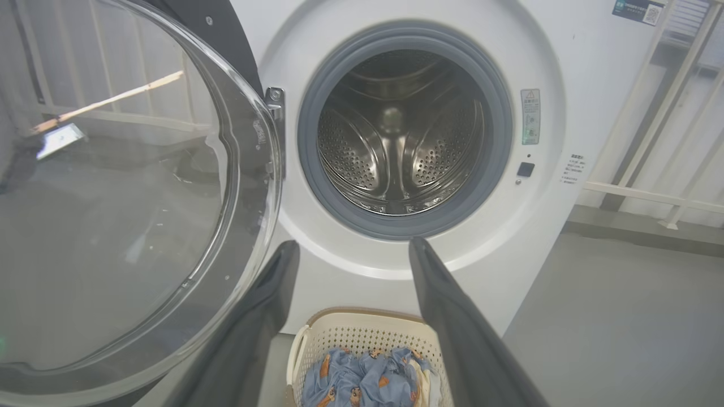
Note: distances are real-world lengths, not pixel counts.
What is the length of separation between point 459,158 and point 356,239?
229 millimetres

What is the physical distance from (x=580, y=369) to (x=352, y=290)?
574 mm

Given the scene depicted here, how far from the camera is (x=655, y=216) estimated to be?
4.431 ft

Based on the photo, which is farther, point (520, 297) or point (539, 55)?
point (520, 297)

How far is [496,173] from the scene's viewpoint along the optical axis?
437 mm

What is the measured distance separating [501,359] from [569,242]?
142.5 cm

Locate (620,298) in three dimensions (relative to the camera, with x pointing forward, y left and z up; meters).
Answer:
(0.874, -0.845, -0.328)

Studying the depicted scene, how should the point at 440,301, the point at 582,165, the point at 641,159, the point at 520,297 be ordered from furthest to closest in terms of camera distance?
1. the point at 641,159
2. the point at 520,297
3. the point at 582,165
4. the point at 440,301

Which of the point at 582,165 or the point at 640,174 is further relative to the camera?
the point at 640,174

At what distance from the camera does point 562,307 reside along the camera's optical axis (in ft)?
2.661

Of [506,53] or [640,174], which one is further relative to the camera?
[640,174]

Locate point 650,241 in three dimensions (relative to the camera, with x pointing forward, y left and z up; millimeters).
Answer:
(1224, -1335, -198)

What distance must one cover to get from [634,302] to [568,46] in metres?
0.967

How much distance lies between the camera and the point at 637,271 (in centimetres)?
103.4

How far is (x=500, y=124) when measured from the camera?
1.326ft

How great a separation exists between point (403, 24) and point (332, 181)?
0.811 ft

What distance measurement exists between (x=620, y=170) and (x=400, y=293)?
138.0 cm

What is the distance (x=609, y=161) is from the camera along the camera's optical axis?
4.039ft

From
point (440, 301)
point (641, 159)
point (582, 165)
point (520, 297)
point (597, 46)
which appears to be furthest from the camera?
point (641, 159)

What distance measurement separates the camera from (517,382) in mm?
60

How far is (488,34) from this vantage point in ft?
1.160

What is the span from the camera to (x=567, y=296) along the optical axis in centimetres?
85.8

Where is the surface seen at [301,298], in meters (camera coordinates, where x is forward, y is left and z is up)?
(0.545, 0.112, -0.195)
